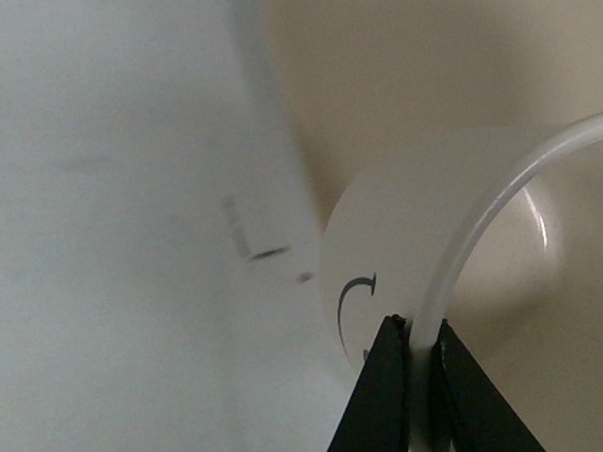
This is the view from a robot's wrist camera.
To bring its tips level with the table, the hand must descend 0.156 m.
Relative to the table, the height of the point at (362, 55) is 0.000 m.
